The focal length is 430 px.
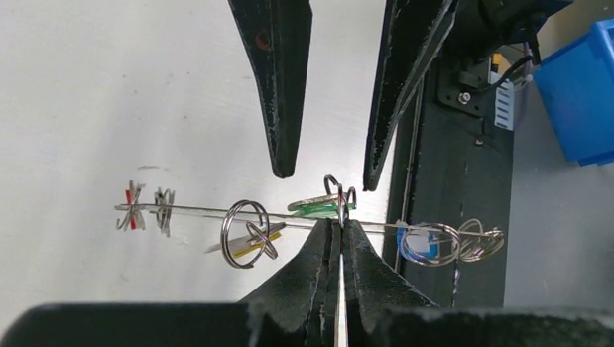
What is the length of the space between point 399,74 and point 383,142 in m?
0.025

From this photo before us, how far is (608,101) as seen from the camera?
0.453m

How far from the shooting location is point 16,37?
1.259ft

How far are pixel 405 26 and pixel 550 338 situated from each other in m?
0.107

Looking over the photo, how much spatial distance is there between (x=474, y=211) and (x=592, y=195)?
0.198m

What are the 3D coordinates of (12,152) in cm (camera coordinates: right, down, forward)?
(-23.4, -1.7, 36.4)

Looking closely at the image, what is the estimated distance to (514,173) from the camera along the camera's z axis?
19.85 inches

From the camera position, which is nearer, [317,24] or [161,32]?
[161,32]

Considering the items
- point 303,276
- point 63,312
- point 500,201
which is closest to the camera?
point 63,312

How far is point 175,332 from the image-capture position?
33mm

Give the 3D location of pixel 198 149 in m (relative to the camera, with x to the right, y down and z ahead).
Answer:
(-0.098, -0.022, 0.404)

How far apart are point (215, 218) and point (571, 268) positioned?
428 mm

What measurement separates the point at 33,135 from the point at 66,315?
395mm

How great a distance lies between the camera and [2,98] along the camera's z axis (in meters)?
0.370

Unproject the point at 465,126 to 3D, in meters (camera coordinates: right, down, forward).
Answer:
(0.189, -0.056, 0.496)

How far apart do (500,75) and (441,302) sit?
0.302 meters

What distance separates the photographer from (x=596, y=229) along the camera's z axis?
0.525 meters

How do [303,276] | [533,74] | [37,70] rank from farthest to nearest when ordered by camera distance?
[533,74], [37,70], [303,276]

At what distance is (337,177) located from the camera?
0.436m

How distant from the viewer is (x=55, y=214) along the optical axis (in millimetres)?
362

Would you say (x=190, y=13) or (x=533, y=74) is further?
(x=533, y=74)

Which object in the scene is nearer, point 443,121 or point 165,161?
point 165,161

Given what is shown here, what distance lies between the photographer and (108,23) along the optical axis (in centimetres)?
40.8
